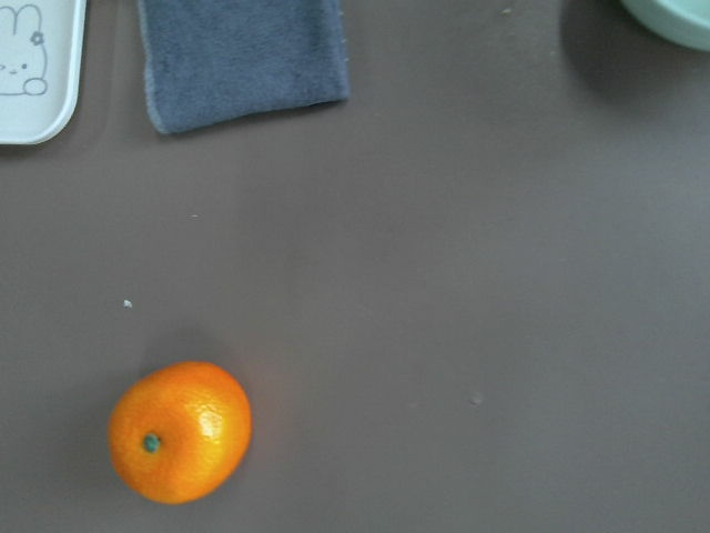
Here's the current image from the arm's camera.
Query: Depth to the surface at column 162, row 214, please. (in inches) A rough figure will do. Don't use digits.
Result: Thirteen inches.
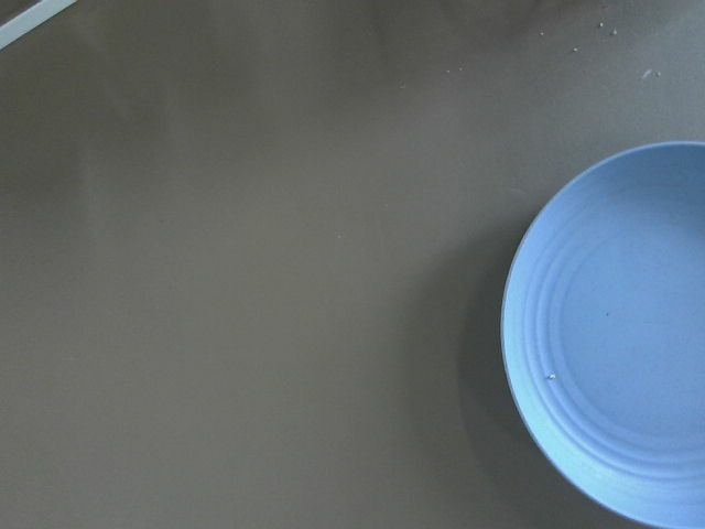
Query: Depth to the surface at column 302, row 395, please. (in inches) A rough figure will do. Don't use digits.
Result: Thirteen inches.
